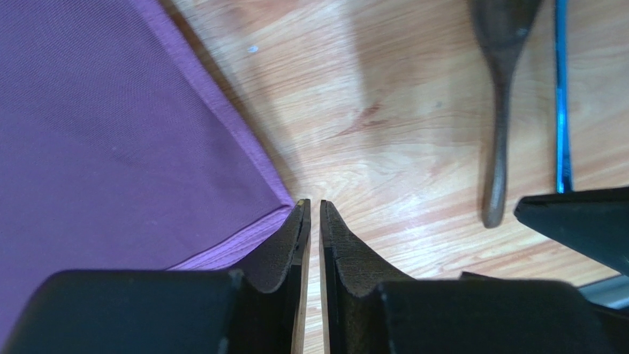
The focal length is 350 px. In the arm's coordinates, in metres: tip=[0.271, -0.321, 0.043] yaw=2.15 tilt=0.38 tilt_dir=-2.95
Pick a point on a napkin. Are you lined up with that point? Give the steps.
Napkin: pixel (90, 129)
Spot straight below the gripper: (306, 169)
Gap right in the picture ~ -0.095 m
Gap up in the picture ~ 0.029 m
Picture right, in the arm's axes = (cos(yaw), sin(yaw)) = (cos(2.15), sin(2.15)) = (-0.547, 0.837)
Picture up, in the arm's axes = (-sin(yaw), cos(yaw)) = (-0.837, -0.547)
Move = gap right * picture right + gap up * picture up = -0.095 * (-0.547, 0.837) + 0.029 * (-0.837, -0.547) = (0.028, -0.095) m
Goal = tip + move = (0.271, -0.321) + (0.028, -0.095) = (0.299, -0.416) m
Distance to move = sqrt(0.028**2 + (-0.095)**2) = 0.099 m
Lined up (within 0.02 m)? 0.099 >= 0.02, so no
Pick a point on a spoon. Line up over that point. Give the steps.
Spoon: pixel (500, 17)
Spot straight below the gripper: (306, 169)
Gap right in the picture ~ 0.077 m
Gap up in the picture ~ 0.074 m
Picture right, in the arm's axes = (cos(yaw), sin(yaw)) = (cos(2.15), sin(2.15)) = (-0.547, 0.837)
Picture up, in the arm's axes = (-sin(yaw), cos(yaw)) = (-0.837, -0.547)
Move = gap right * picture right + gap up * picture up = 0.077 * (-0.547, 0.837) + 0.074 * (-0.837, -0.547) = (-0.104, 0.024) m
Goal = tip + move = (0.271, -0.321) + (-0.104, 0.024) = (0.167, -0.297) m
Distance to move = sqrt((-0.104)**2 + 0.024**2) = 0.107 m
Lined up before the move (within 0.02 m)? 0.107 >= 0.02, so no
